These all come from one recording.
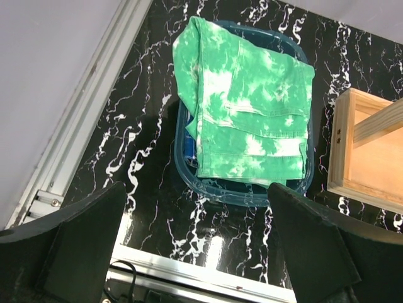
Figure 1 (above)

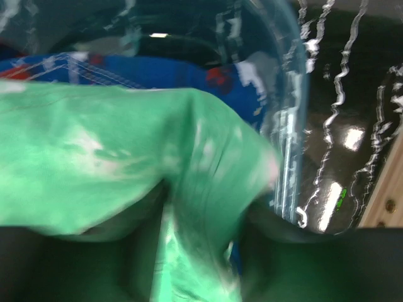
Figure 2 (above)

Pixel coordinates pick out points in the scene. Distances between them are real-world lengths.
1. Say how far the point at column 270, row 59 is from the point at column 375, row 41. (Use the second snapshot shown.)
3.4in
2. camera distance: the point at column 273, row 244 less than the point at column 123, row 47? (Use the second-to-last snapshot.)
Yep
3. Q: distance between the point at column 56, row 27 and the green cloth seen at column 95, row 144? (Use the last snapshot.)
5.9in
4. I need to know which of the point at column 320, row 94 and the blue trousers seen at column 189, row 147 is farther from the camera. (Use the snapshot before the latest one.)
The point at column 320, row 94
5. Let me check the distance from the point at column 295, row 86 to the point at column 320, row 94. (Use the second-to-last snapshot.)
7.8in
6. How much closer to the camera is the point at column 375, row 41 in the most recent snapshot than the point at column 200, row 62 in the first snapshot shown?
8.3in
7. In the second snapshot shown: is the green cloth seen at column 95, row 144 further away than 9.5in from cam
Nope
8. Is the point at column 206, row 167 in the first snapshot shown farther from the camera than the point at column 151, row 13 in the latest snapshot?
Yep
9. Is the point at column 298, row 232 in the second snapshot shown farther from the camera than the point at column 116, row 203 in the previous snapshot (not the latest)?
Nope
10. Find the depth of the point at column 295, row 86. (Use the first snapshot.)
17.4in
